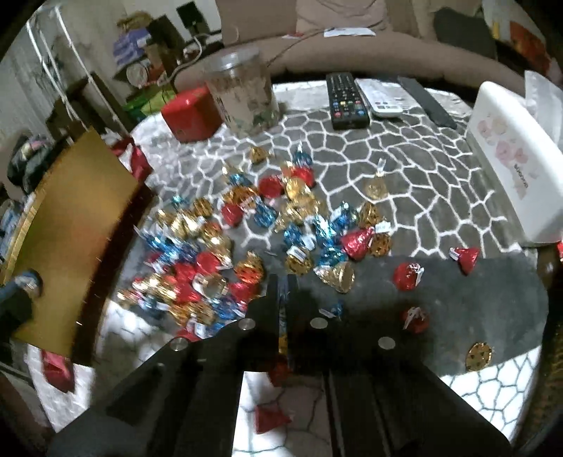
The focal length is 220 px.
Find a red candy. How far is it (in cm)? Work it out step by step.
Location: (354, 242)
Edges: (356, 230), (364, 257)
Size in the image = sqrt((364 - 356)^2 + (257 - 230)^2) = 28 px
Actual size ≈ 2.0 cm
Depth = focal length * actual size / size in the image = 220 * 2.0 / 28 = 15.7 cm
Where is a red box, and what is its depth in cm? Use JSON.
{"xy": [192, 116], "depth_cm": 27.2}
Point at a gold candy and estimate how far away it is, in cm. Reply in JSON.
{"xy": [382, 243], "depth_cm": 14.6}
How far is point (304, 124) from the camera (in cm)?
26.9
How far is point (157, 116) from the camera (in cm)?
48.3
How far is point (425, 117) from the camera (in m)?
0.226
